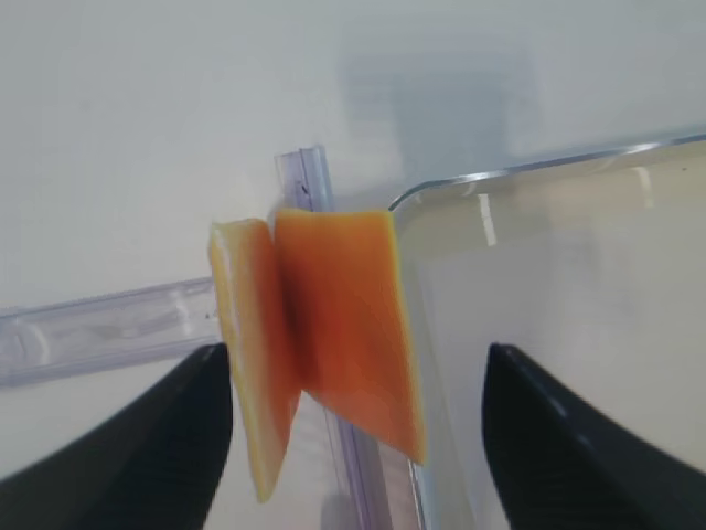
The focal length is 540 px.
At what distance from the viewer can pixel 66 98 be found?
0.796ft

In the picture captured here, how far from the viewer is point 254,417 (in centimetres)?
16.0

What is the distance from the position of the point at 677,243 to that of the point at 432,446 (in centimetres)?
14.9

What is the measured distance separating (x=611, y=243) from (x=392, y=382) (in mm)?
137

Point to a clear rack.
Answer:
[100,332]

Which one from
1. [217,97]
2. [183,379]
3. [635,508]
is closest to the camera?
[635,508]

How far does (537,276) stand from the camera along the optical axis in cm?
25.5

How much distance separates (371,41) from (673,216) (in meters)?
0.160

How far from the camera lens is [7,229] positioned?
9.82 inches

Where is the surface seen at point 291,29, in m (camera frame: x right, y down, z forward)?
(-0.027, -0.093, 0.238)

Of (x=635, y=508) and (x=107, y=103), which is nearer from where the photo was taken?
(x=635, y=508)

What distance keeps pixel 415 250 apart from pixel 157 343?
0.425 ft

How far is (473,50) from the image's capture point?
0.240m

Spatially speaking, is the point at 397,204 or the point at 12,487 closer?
the point at 12,487

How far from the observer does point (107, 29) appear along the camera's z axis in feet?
0.784

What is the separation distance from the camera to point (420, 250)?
0.253 meters

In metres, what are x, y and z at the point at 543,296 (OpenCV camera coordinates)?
(0.089, 0.026, 0.256)

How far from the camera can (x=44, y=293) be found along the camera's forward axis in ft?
0.830
